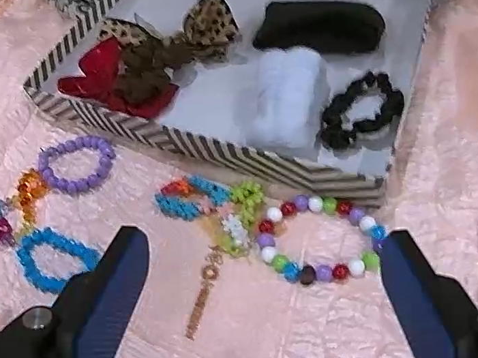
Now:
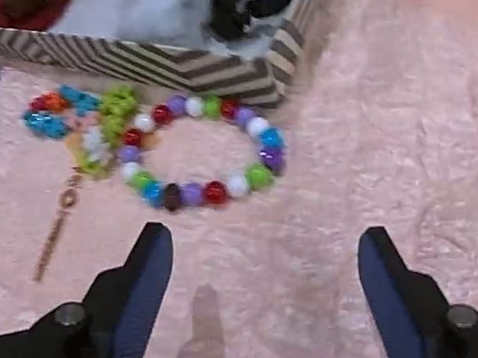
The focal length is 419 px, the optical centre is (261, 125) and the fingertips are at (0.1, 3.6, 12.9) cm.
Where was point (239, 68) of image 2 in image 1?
[361, 182]
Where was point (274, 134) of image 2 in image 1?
[381, 230]
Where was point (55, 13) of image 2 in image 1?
[166, 101]
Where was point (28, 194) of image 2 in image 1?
[168, 265]
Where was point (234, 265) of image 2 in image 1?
[356, 323]
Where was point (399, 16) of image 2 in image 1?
[463, 136]
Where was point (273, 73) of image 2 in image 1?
[383, 186]
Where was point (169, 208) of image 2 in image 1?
[303, 283]
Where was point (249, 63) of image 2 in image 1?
[371, 181]
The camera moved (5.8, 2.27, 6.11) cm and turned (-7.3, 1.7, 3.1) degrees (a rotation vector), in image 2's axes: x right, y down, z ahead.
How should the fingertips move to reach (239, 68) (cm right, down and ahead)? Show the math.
Same point in image 1: (361, 182)
Lens distortion: small
Corrected for the turn = (361, 182) rotated by (7.3, -1.7, -3.1) degrees = (349, 123)
Disparity in x = 349 - 239 = 110 px
Pixels from centre = 349 - 261 = 88 px
Depth = (focal length * move right - pixels from centre * move ahead) / disparity = (419 * 5.8 - 88 * 6.11) / 110 = (2430.2 - 537.68) / 110 = 1892.52 / 110 = 17.2 cm
Right of the camera = (x - centre x) * depth / focal length = (239 - 261) * 17.2 / 419 = -0.9 cm
Down from the camera = (y - centre y) * depth / focal length = (68 - 125) * 17.2 / 419 = -2.3 cm
From the fingertips = (right, down, depth) - fingertips = (-0.9, -2.3, 17.2) - (0.1, 3.6, 12.9) = (-1.0, -5.9, 4.3) cm
Is that point where the fingertips would close? no
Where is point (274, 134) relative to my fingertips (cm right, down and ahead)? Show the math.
Same point in image 1: (381, 230)
Lens distortion: too large to triangulate
Estimated depth ≈ 17.2 cm
Right of the camera = (x - centre x) * depth / focal length = (274 - 261) * 17.2 / 419 = 0.5 cm
Down from the camera = (y - centre y) * depth / focal length = (134 - 125) * 17.2 / 419 = 0.4 cm
From the fingertips = (right, down, depth) - fingertips = (0.5, 0.4, 17.2) - (0.1, 3.6, 12.9) = (0.4, -3.2, 4.3) cm
Is that point where the fingertips would close? no
